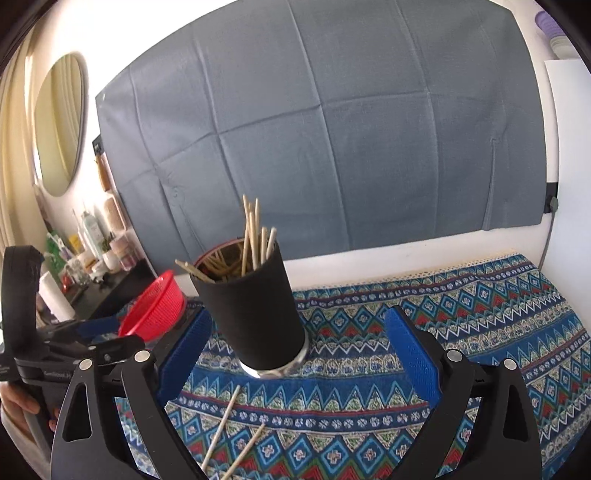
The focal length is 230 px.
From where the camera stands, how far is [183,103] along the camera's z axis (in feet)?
1.24

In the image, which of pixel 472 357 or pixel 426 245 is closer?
pixel 472 357

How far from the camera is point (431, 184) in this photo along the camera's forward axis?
388 mm

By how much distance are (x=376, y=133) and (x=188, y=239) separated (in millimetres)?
490

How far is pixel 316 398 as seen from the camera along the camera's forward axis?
8.78 inches

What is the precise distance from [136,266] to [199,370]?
449 millimetres

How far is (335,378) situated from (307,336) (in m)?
0.08

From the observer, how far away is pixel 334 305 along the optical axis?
36.6 centimetres

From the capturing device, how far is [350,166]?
0.40 m

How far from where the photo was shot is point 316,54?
1.021 ft

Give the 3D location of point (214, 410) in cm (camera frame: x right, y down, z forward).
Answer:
(-10.6, 22.3, 22.5)

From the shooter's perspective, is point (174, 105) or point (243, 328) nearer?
point (243, 328)

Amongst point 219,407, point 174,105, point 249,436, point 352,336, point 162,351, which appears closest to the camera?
point 162,351

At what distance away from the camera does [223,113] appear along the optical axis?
1.257 feet

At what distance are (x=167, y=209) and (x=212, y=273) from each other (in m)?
0.34

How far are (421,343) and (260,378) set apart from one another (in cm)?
26.1

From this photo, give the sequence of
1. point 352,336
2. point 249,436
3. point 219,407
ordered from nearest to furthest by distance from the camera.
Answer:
point 249,436, point 219,407, point 352,336

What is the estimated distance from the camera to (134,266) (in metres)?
0.56

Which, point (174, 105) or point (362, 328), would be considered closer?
point (362, 328)

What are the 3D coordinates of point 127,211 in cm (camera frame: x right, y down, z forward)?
(-49.1, -8.5, 53.3)

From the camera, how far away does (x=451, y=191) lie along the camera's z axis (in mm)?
385

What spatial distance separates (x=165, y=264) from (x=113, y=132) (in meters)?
0.42

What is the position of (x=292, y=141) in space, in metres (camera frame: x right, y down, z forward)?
(-0.005, -0.181, 0.394)
